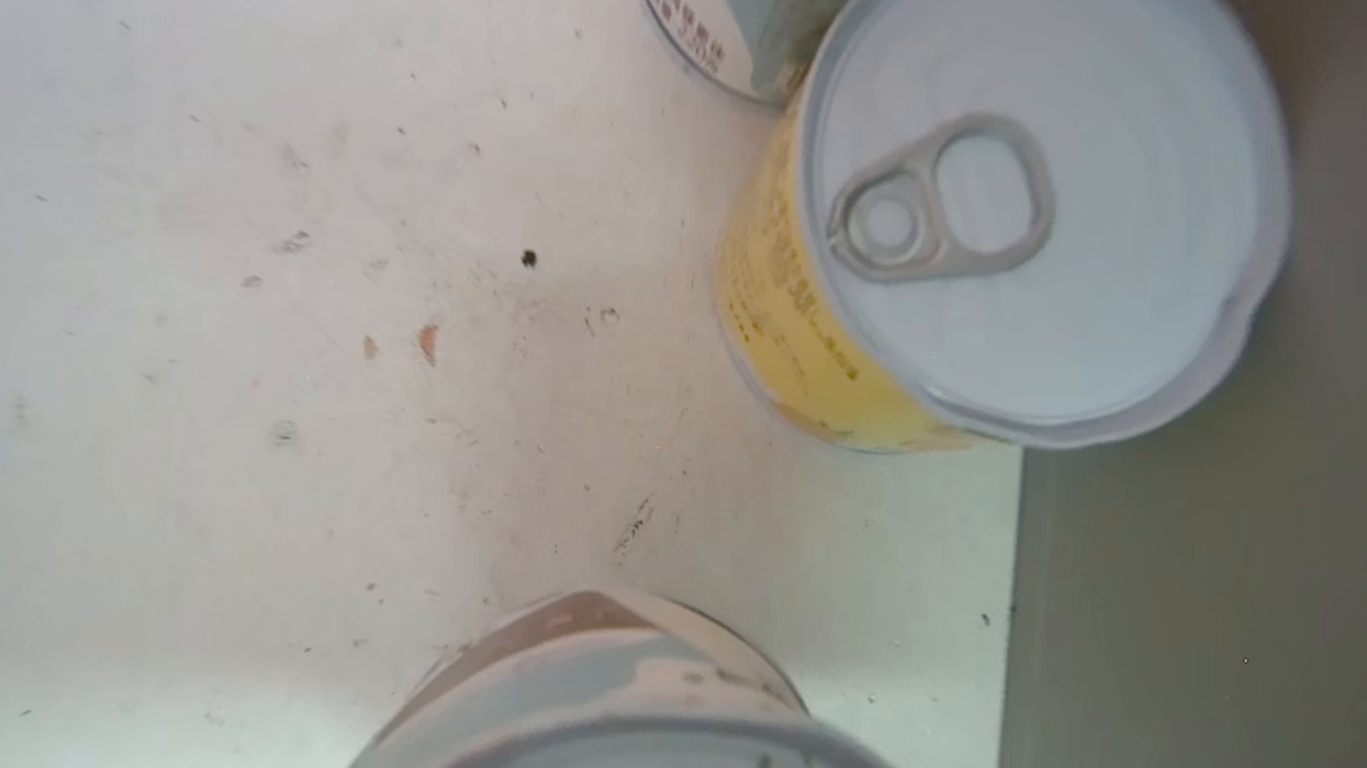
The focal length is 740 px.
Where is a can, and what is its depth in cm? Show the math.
Position in the image: (1009, 234)
Edges: (804, 90), (1246, 334)
Apparent size = √((1246 - 804)² + (334 - 90)²) = 505 px
Physical size ≈ 7.3 cm
Depth = focal length × physical size / apparent size = 740 × 7.3 / 505 = 10.7 cm
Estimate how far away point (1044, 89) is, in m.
0.109
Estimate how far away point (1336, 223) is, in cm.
10.4
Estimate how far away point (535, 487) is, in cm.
15.9
